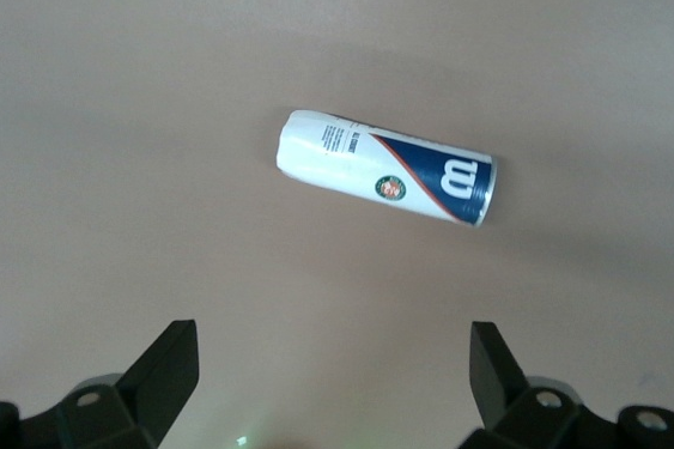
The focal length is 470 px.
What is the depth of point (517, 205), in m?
0.51
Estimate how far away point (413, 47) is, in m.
0.48
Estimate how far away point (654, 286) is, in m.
0.51
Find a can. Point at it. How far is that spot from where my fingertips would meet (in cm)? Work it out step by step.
Where the fingertips would meet: at (333, 348), depth ≈ 16.4 cm
Can: at (386, 169), depth ≈ 44.3 cm
Ahead = object depth - fingertip depth = 44.3 - 16.4 = 27.9 cm
Right of the fingertips ≈ 3.2 cm
Down from the fingertips ≈ -6.5 cm
Straight-line distance = √(ahead² + right² + down²) = √(27.9² + 3.2² + (-6.5)²) = 28.8 cm
